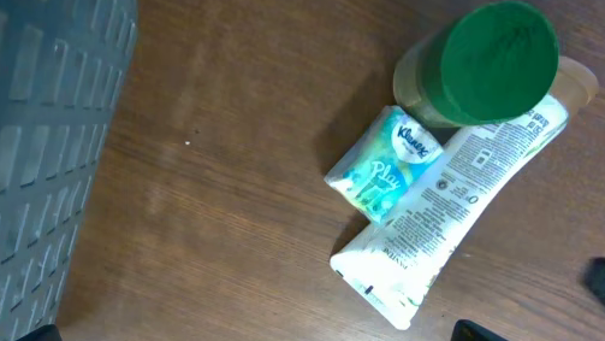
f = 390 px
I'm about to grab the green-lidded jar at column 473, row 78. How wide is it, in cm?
6.2 cm
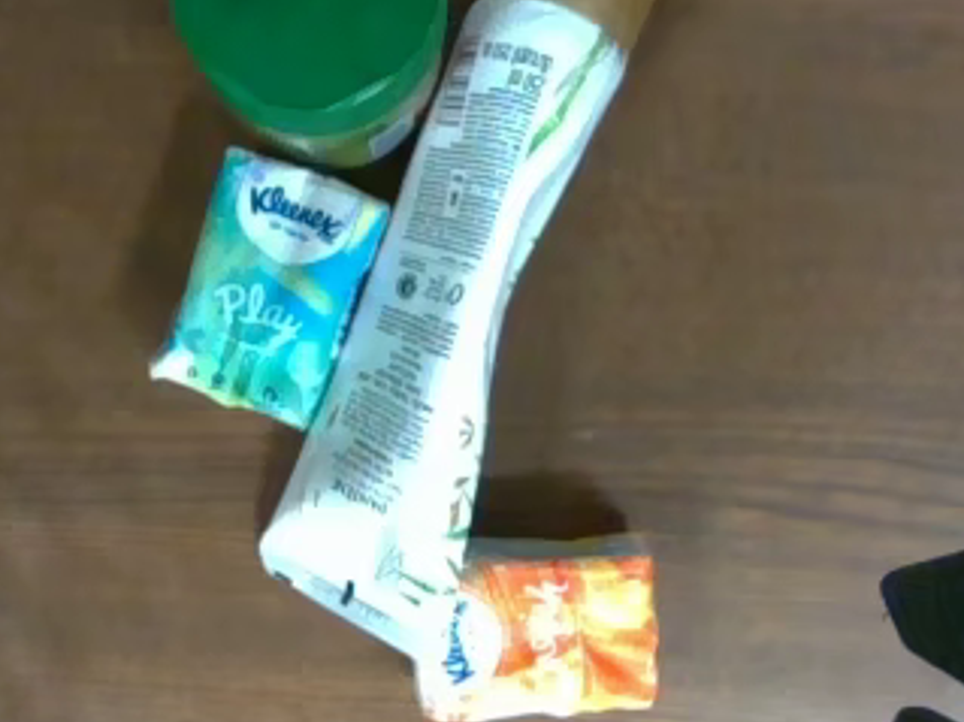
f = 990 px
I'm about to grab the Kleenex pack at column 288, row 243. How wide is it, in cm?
4.8 cm
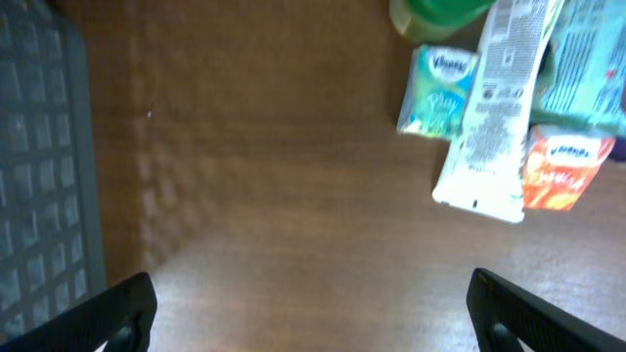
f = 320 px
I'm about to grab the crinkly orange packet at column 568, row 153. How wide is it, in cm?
5.5 cm
